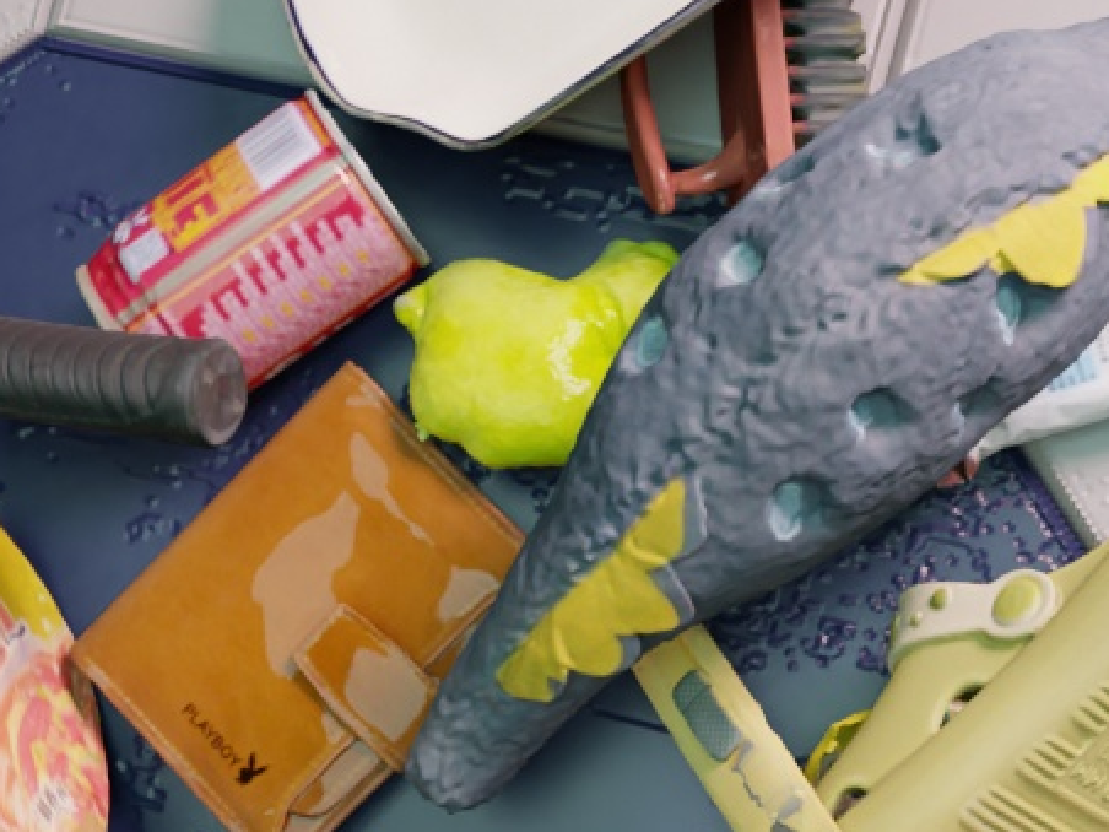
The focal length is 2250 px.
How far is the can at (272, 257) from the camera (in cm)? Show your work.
Opposite edges: (100, 327), (353, 144)
Physical size ≈ 9.7 cm
Size in pixels = √((353 - 100)² + (327 - 144)²) = 312 px
Depth = focal length · physical size / size in pixels = 2250 · 9.7 / 312 = 70.0 cm
